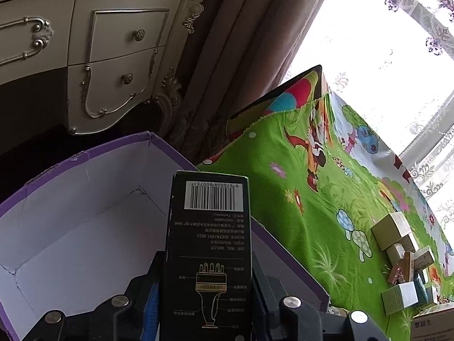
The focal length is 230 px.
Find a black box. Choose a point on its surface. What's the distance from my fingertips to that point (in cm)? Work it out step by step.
Where the fingertips would meet: at (203, 256), depth ≈ 13.1 cm
Black box: at (207, 273), depth ≈ 9.3 cm
Ahead = object depth − fingertip depth = 9.3 − 13.1 = -3.8 cm
Right of the fingertips ≈ 0.2 cm
Down from the fingertips ≈ -0.3 cm
Total distance = √(ahead² + right² + down²) = √((-3.8)² + 0.2² + (-0.3)²) = 3.8 cm
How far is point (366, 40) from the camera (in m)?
0.477
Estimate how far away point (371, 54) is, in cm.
49.5
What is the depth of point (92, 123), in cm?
47.8
